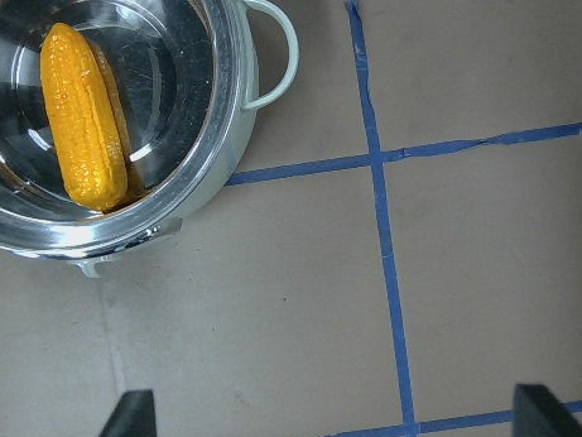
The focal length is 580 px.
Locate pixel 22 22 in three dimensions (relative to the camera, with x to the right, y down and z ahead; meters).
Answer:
(-0.206, -0.150, 0.438)

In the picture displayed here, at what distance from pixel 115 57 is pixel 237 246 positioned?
18.5 centimetres

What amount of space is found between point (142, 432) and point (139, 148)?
0.346 metres

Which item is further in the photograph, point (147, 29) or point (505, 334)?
point (505, 334)

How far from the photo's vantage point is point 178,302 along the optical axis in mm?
512

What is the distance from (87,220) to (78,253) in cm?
2.2

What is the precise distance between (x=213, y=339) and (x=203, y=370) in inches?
1.16

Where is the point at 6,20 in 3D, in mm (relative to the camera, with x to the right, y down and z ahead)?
(-213, -148, 430)

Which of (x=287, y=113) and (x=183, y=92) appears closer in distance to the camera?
(x=183, y=92)

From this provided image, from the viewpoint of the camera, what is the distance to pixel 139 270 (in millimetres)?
509

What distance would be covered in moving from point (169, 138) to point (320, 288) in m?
0.181

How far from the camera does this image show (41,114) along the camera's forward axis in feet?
1.480

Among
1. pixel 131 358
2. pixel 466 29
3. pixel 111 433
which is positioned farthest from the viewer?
pixel 131 358

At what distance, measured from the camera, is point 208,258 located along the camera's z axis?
507mm

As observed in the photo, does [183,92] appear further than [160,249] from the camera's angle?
No

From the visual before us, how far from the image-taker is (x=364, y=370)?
516 millimetres

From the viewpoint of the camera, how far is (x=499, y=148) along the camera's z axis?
492 mm

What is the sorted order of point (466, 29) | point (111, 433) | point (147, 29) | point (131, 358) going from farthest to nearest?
1. point (131, 358)
2. point (466, 29)
3. point (147, 29)
4. point (111, 433)

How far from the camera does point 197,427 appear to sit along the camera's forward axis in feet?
1.720

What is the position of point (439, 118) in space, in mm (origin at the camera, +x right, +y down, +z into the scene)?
(126, -85, 490)

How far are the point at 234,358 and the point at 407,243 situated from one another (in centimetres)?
18.0

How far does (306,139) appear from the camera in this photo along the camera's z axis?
0.494 metres

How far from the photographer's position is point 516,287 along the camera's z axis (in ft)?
1.659
